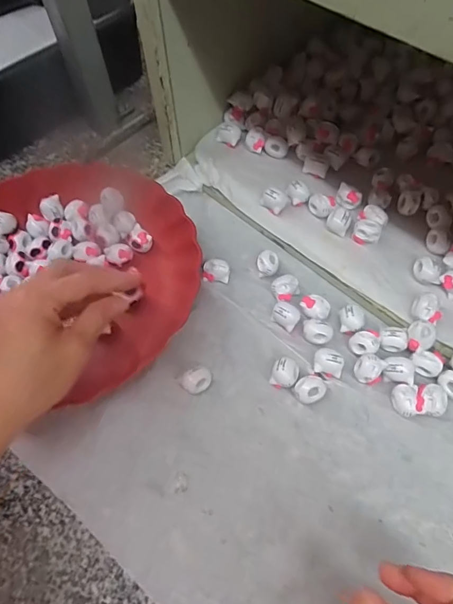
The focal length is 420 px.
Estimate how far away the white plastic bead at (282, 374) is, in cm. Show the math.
Edges: (284, 356), (284, 388)
Physical size ≈ 2.7 cm
Apparent size = 388 - 356 = 32 px
Distance from the camera = focal length * physical size / apparent size = 420 * 2.7 / 32 = 35.4 cm
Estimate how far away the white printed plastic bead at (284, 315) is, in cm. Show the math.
Edges: (274, 306), (297, 324)
Physical size ≈ 2.7 cm
Apparent size = sqrt((297 - 274)^2 + (324 - 306)^2) = 29 px
Distance from the camera = focal length * physical size / apparent size = 420 * 2.7 / 29 = 39.1 cm
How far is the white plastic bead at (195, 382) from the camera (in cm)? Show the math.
Edges: (179, 380), (212, 380)
Physical size ≈ 2.8 cm
Apparent size = 212 - 179 = 33 px
Distance from the camera = focal length * physical size / apparent size = 420 * 2.8 / 33 = 35.6 cm
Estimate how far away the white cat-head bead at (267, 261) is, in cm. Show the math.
Edges: (267, 249), (267, 277)
Physical size ≈ 2.7 cm
Apparent size = 277 - 249 = 28 px
Distance from the camera = focal length * physical size / apparent size = 420 * 2.7 / 28 = 40.5 cm
